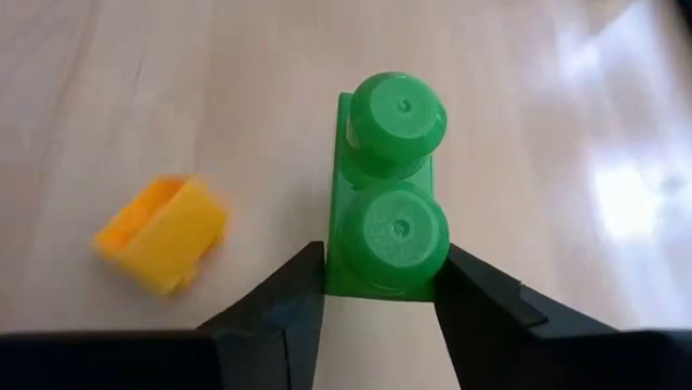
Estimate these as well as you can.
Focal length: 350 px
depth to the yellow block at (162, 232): 10.4 cm
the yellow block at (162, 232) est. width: 3.2 cm
